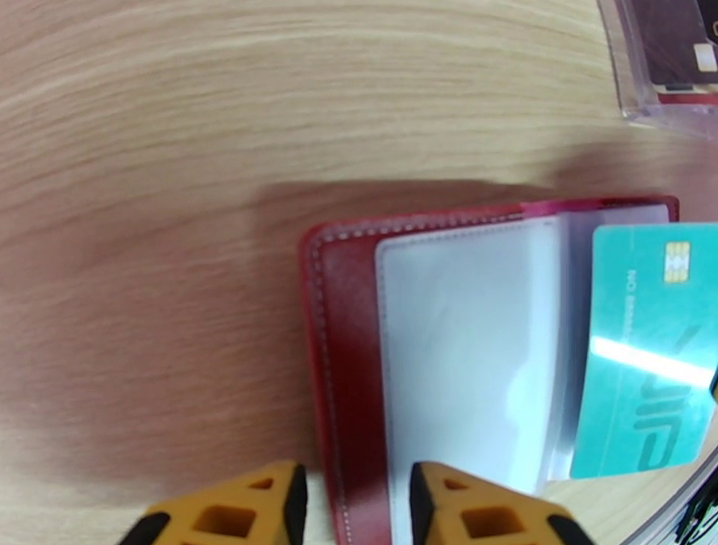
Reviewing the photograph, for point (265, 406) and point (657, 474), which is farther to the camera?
point (657, 474)

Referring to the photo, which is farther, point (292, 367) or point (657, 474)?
point (657, 474)

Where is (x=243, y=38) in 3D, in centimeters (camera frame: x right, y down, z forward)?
(-2.6, -5.3, 8.1)

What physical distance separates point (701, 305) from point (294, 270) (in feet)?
0.372

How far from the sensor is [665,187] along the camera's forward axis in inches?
5.34

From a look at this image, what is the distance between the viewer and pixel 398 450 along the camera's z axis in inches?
3.84

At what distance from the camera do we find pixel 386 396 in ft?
0.305

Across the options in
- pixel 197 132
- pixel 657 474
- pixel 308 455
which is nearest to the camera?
pixel 197 132

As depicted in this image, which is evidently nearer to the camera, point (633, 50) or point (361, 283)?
point (361, 283)

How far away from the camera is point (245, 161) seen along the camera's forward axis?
8.7cm

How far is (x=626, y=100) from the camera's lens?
12.0 cm

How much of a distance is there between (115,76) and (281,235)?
5.5 centimetres

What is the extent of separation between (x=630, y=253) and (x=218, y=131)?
4.11 inches

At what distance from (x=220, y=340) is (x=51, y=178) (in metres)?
0.057

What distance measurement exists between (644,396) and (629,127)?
96 millimetres

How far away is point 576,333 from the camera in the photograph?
0.370 feet

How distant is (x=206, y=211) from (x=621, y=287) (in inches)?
4.11

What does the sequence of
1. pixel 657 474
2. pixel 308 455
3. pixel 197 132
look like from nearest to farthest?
pixel 197 132
pixel 308 455
pixel 657 474

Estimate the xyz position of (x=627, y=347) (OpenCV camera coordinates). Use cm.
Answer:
(7.5, 2.1, 9.6)

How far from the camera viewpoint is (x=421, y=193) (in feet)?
0.331

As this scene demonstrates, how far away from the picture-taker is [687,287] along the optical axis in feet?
0.283

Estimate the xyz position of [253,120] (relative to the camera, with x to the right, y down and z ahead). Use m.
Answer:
(-0.023, -0.033, 0.086)

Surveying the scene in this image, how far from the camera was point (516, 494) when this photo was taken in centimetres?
7.0
